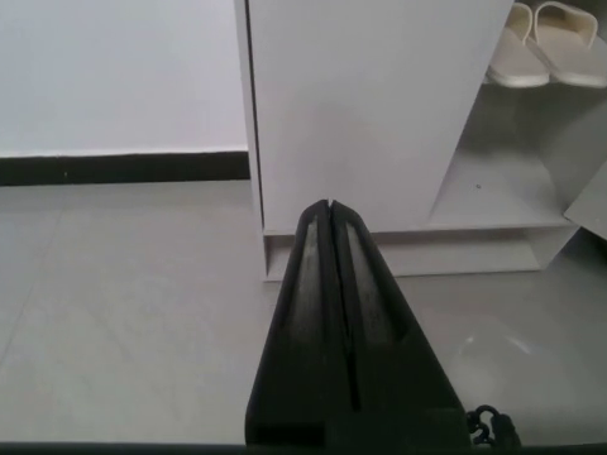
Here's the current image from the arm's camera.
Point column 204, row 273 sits 755 mm from the camera.
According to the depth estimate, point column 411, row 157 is 544 mm from the camera.
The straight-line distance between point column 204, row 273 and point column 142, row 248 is 136 mm.
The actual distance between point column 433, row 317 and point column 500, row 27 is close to 475 mm.
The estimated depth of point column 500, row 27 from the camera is 417 mm.
